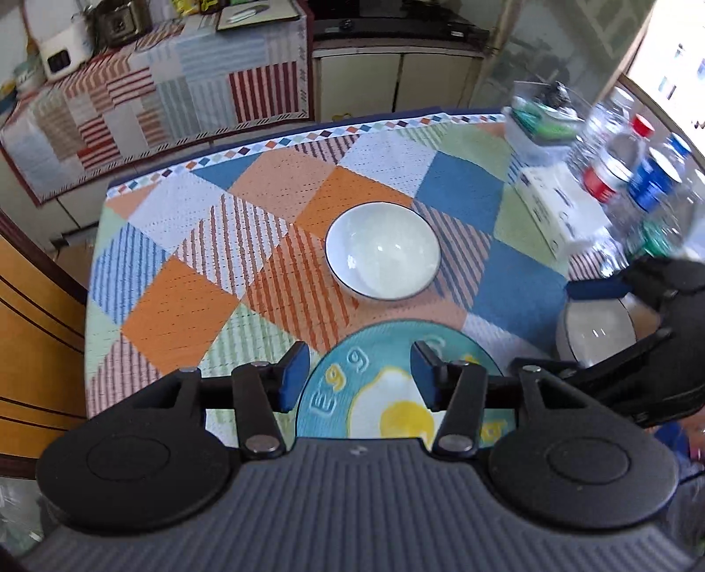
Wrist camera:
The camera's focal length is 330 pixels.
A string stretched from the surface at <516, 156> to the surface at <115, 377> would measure 0.697 m.
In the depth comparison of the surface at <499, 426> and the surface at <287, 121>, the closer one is the surface at <499, 426>.
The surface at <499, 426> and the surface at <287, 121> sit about 1.283 m from each other.
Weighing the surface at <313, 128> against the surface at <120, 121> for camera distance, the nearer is the surface at <313, 128>.
